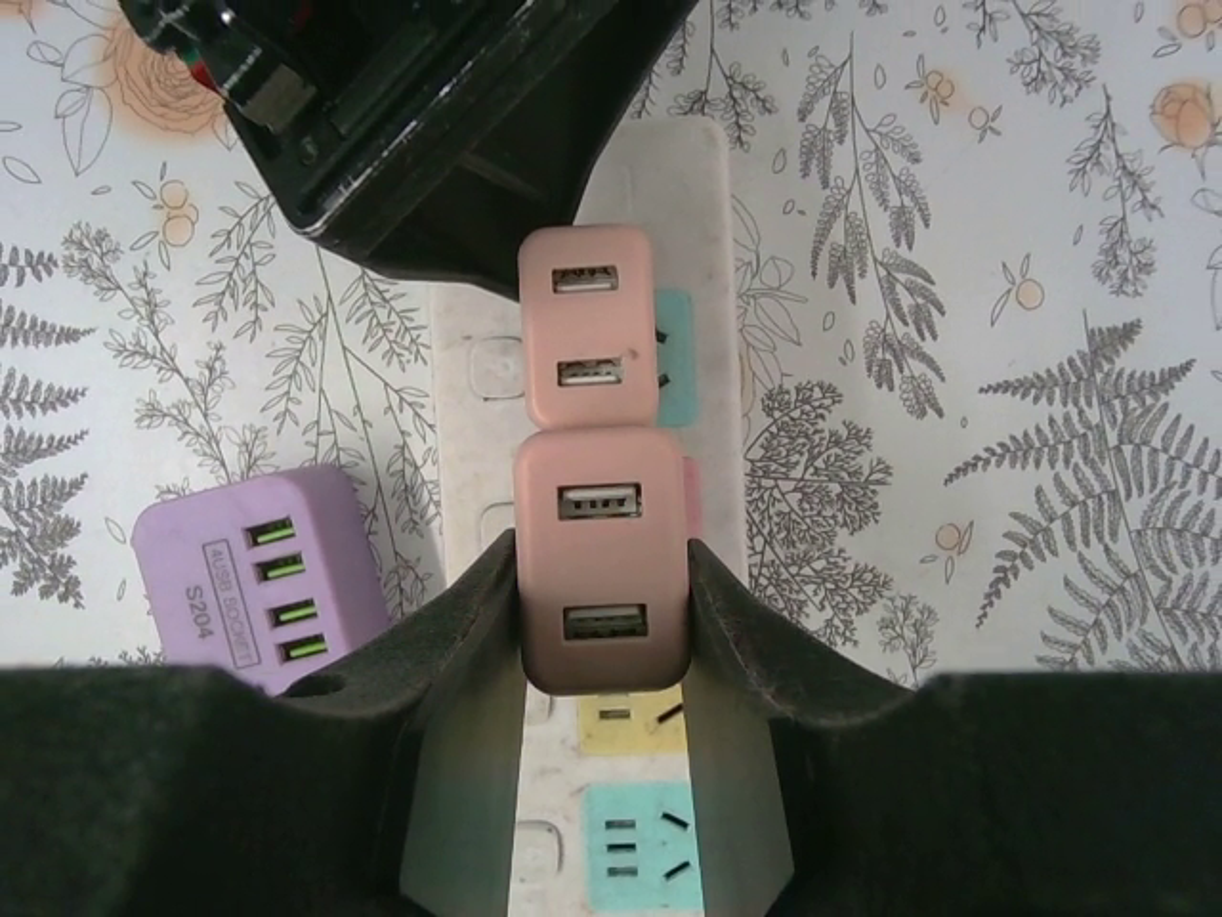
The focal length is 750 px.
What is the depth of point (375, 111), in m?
0.101
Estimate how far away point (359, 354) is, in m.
0.221
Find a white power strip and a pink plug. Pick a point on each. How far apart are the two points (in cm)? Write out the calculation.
White power strip: at (684, 211), depth ≈ 18.6 cm
Pink plug: at (600, 501), depth ≈ 11.2 cm
Difference in the image plane ≈ 7.0 cm
Depth difference = 18.6 - 11.2 = 7.4 cm
Total distance = √(difference in the image plane² + depth difference²) = √(7.0² + 7.4²) = 10.2 cm
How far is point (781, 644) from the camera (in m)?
0.090
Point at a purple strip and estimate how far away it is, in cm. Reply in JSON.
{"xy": [249, 574], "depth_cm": 19.3}
